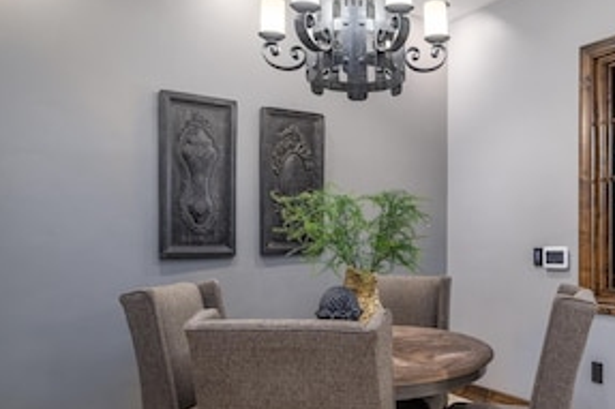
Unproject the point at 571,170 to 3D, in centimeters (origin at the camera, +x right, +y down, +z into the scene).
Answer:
(168, -22, 346)

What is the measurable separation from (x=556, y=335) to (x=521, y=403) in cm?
210

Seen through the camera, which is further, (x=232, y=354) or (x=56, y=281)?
(x=56, y=281)

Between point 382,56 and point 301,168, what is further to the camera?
point 301,168

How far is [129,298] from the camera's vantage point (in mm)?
2430

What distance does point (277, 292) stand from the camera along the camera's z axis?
13.0 feet

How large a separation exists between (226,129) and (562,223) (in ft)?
7.23

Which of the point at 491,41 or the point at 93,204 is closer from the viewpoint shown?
the point at 93,204

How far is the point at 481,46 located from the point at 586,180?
4.90ft

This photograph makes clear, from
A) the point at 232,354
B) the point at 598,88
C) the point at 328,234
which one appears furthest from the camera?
the point at 598,88

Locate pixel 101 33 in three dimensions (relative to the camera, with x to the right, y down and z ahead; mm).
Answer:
(-1063, -919, 3634)

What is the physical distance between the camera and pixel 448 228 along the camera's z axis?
459 centimetres

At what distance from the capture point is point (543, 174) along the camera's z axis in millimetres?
3685

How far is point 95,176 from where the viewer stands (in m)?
3.56

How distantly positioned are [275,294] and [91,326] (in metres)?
1.07

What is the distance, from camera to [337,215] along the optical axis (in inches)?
94.1

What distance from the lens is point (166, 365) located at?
236cm

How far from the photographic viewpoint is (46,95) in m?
3.50

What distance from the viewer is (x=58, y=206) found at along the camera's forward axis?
3.47m

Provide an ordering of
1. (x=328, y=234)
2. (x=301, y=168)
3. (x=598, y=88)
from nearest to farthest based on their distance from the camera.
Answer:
1. (x=328, y=234)
2. (x=598, y=88)
3. (x=301, y=168)

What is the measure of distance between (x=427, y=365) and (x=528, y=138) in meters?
2.32

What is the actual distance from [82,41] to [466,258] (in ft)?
9.28

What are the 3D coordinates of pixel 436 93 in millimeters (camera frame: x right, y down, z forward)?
(1058, -885, 4637)
